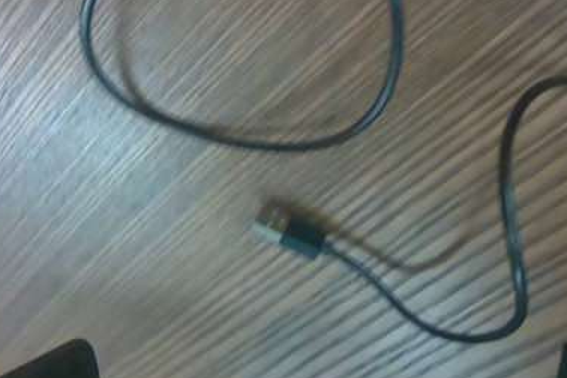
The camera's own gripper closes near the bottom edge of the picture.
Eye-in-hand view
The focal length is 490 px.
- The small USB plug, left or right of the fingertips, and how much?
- 0.022 metres to the left
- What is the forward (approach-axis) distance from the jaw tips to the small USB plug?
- ~0.099 metres
